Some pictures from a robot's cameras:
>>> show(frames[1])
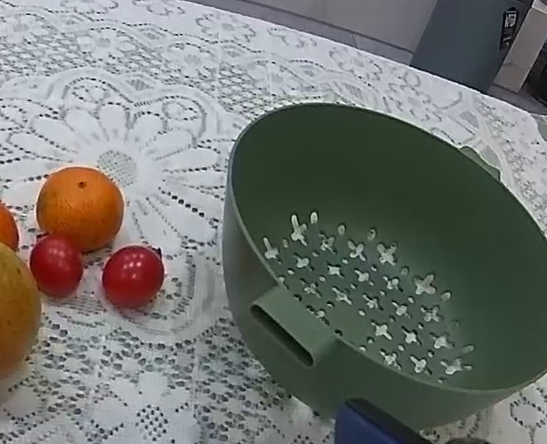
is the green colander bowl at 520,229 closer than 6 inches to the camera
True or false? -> false
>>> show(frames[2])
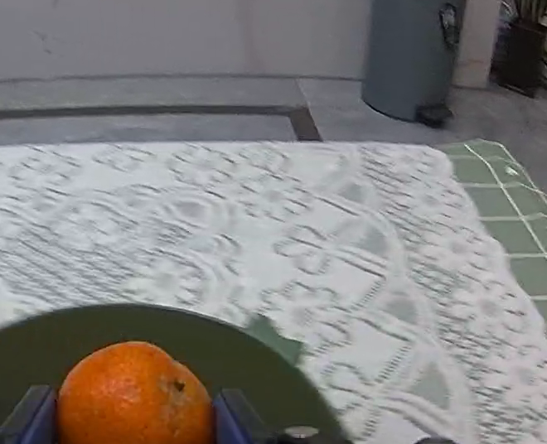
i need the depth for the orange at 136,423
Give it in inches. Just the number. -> 5.0
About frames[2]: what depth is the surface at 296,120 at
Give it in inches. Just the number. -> 62.3
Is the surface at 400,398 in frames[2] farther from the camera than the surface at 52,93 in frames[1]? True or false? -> false
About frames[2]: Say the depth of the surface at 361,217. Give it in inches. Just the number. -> 20.0
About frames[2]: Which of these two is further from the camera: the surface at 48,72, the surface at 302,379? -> surface at 48,72
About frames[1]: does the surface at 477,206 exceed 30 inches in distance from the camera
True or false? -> false
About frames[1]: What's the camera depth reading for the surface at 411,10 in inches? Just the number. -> 71.5
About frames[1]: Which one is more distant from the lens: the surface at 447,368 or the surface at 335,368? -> surface at 447,368
